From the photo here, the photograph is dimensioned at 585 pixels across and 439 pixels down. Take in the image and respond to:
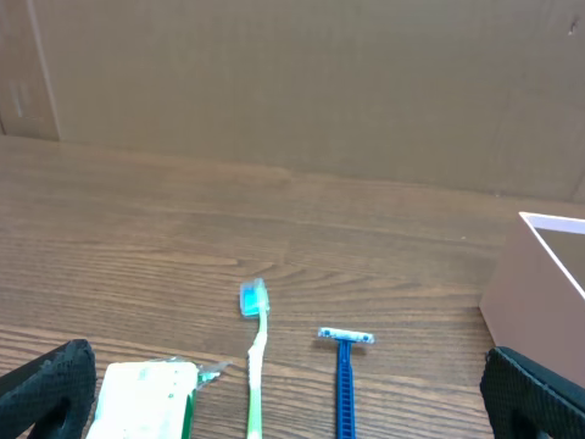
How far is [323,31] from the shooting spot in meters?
0.513

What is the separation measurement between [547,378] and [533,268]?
0.252m

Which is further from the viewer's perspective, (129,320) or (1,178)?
(1,178)

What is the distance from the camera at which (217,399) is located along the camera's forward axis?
0.268 m

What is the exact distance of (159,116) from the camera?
1.964 ft

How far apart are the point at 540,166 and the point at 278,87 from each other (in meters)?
0.399

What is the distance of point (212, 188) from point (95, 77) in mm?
247

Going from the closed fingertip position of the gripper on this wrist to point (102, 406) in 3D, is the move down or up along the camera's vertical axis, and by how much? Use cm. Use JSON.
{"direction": "down", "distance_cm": 7.5}

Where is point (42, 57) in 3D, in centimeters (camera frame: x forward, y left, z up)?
(57.2, 36.5, 23.5)

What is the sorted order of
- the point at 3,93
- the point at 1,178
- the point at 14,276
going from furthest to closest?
the point at 3,93 > the point at 1,178 > the point at 14,276

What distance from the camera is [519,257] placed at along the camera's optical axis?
31.2 centimetres

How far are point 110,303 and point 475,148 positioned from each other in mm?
514

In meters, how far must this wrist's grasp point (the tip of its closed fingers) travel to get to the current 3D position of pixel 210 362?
0.219

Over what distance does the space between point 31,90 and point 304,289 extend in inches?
21.15

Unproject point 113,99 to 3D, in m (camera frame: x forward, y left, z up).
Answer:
(0.593, 0.268, 0.180)

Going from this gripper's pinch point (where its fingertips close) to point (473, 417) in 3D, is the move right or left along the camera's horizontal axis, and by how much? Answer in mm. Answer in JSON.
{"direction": "right", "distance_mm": 127}

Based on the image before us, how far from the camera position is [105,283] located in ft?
1.174

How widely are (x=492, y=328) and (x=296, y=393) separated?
183 millimetres

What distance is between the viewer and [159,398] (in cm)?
23.5

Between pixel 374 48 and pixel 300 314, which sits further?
pixel 374 48

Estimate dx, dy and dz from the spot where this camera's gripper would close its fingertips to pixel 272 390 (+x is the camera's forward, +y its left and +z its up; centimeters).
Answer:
(18.2, 1.3, -8.6)

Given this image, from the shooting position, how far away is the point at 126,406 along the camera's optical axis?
0.228m

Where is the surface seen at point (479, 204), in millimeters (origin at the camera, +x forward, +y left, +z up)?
(570, -270, 22)

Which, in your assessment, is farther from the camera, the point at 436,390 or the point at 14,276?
the point at 14,276

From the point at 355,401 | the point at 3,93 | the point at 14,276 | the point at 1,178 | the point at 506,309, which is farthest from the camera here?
the point at 3,93

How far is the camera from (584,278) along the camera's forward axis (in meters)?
0.343

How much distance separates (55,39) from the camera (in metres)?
0.555
